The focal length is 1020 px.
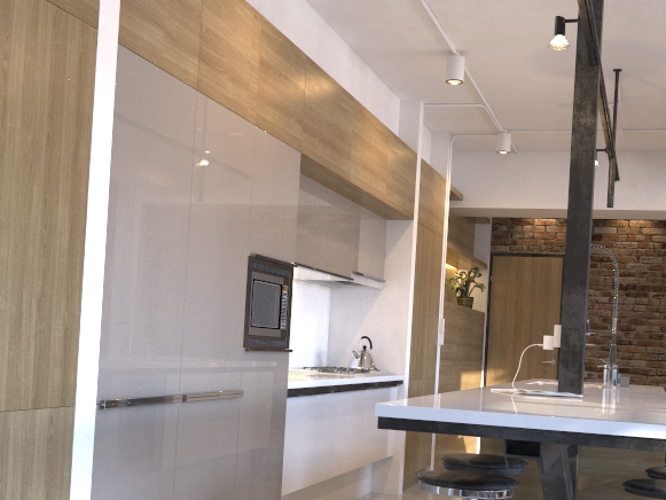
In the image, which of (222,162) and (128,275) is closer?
(128,275)

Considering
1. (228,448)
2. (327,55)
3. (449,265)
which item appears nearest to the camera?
(228,448)

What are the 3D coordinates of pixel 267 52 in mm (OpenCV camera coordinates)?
(-289, -869, 4569)

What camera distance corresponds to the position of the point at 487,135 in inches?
335

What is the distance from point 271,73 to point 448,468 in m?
1.91

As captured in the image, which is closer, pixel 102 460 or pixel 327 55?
pixel 102 460

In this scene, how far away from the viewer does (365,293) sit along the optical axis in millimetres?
7459

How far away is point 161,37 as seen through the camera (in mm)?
3598

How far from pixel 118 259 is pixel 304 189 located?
2.45m

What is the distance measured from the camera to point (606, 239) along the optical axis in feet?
34.7

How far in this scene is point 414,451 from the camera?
768 cm

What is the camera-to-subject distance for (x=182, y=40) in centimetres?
376

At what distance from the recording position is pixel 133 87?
3416 mm

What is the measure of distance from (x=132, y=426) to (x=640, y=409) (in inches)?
67.1

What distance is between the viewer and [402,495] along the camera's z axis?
7203mm

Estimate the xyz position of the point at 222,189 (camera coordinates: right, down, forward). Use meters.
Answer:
(-0.44, -0.24, 4.13)

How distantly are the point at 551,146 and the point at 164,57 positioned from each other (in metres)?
5.79

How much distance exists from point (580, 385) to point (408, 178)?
3.15 metres

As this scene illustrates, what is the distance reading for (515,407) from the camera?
9.93ft

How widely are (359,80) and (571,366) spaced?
2.82 m

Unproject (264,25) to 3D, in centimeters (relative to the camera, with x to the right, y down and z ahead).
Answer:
(-30, -97, 452)

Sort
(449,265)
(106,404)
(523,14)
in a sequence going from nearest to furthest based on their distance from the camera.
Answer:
(106,404) < (523,14) < (449,265)
